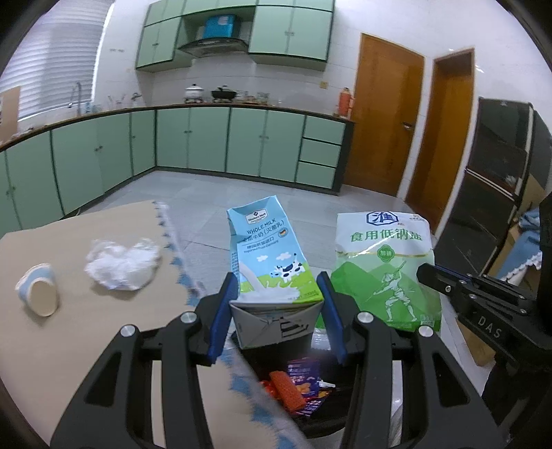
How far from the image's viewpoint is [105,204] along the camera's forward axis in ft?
4.462

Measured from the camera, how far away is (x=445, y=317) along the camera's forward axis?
788 millimetres

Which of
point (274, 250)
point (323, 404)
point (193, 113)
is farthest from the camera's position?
point (193, 113)

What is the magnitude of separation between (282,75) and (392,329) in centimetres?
268.2

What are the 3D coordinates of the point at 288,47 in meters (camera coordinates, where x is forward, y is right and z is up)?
(1.530, 0.103, 1.750)

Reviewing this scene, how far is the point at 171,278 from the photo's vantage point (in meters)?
0.236

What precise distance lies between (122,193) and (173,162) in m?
0.774

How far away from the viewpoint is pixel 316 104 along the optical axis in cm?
216.9

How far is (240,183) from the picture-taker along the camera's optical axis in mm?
2058

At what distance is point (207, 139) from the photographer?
1.993m

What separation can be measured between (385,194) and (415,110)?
1.241 metres

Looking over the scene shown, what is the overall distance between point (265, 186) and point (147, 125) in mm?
1523

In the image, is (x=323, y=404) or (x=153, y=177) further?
(x=153, y=177)

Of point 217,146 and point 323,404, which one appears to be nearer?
point 323,404

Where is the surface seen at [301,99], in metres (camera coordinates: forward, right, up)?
(2.164, 0.270, 1.488)

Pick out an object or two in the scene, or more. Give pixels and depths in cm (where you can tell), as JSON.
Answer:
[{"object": "light blue whole-milk carton", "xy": [273, 263], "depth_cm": 13.3}, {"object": "beige table", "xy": [69, 345]}, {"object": "tipped blue paper cup", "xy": [38, 294]}, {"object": "crumpled white tissue", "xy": [121, 266], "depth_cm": 20.5}]

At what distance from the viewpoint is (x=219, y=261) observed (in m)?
1.035

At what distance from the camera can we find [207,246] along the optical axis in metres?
1.124
